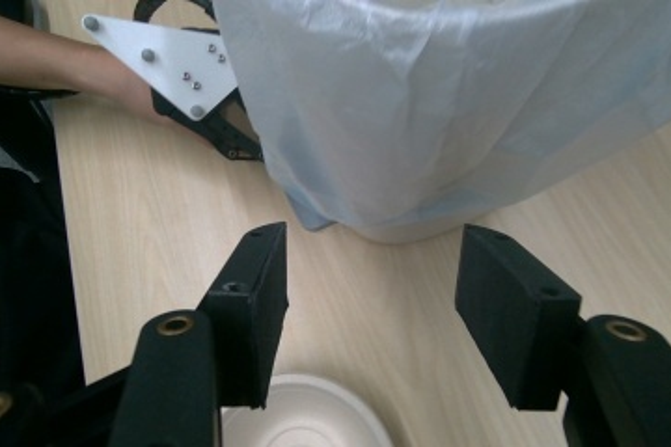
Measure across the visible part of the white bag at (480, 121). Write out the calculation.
Physical size ≈ 17.1 cm
Endpoints: (252, 121), (668, 121)
Apparent size = 668 − 252 = 416 px
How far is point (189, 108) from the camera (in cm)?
22.8
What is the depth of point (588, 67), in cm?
12.2
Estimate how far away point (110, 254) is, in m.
0.342
